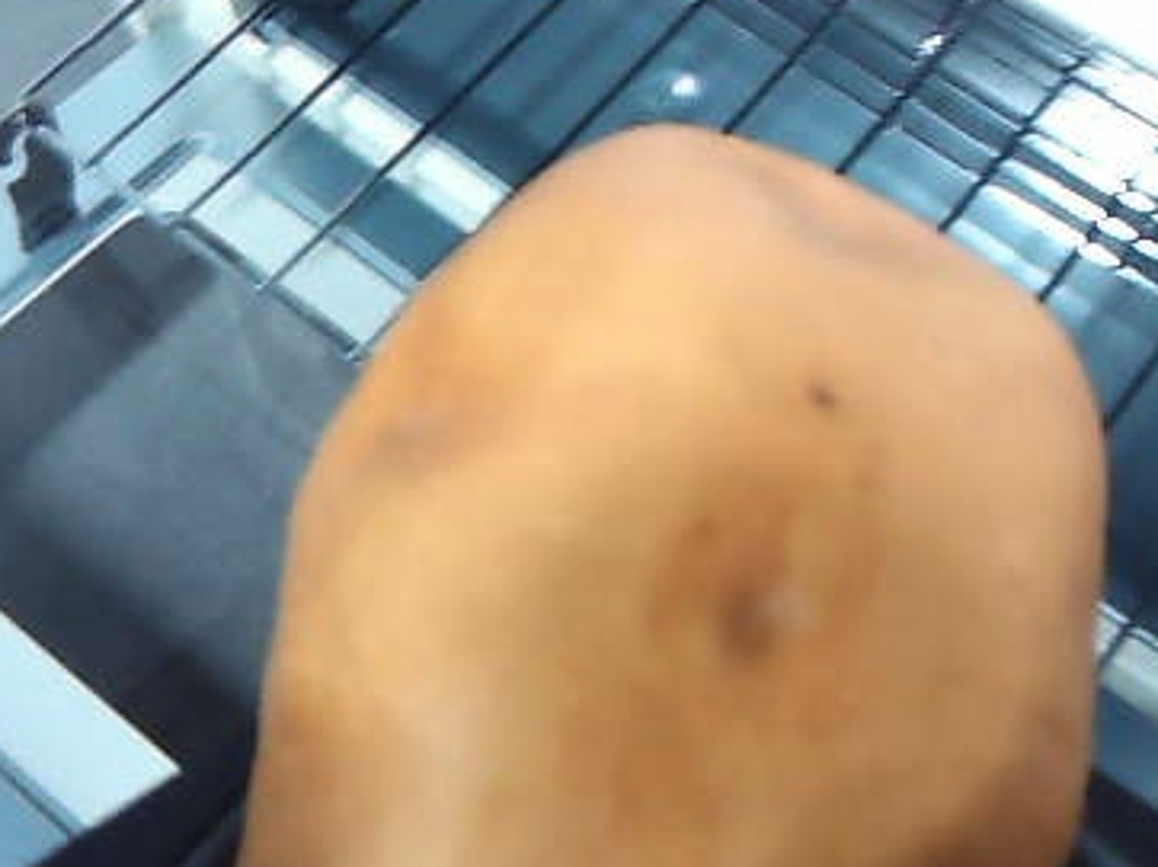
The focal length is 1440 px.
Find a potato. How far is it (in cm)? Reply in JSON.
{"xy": [670, 782], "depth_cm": 7.7}
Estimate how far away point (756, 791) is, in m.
0.078
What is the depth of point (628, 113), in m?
0.334
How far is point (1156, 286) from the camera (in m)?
0.316
